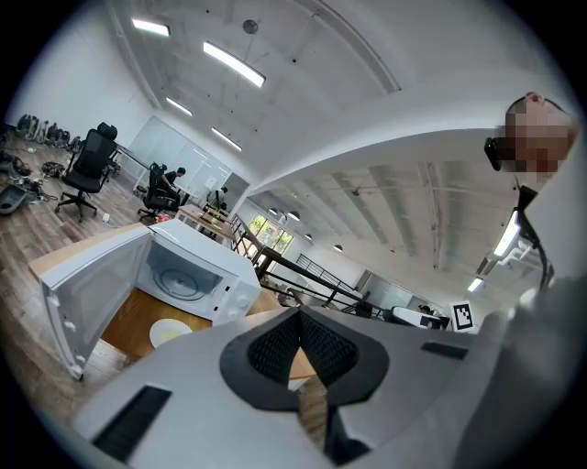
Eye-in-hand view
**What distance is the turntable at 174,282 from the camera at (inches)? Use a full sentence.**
Looking through the camera, the turntable at 174,282 is about 18.3 inches away.

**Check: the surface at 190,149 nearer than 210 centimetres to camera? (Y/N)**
N

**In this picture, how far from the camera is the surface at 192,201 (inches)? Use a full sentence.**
The z-distance from the camera to the surface at 192,201 is 162.4 inches.

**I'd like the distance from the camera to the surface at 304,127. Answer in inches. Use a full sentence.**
In camera coordinates, the surface at 304,127 has a depth of 105.4 inches.

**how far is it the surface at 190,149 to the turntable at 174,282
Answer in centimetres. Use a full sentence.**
As the crow flies, the surface at 190,149 to the turntable at 174,282 is 556.2 centimetres.

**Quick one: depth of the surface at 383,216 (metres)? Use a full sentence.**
Relative to the camera, the surface at 383,216 sits at a depth of 3.728 metres.

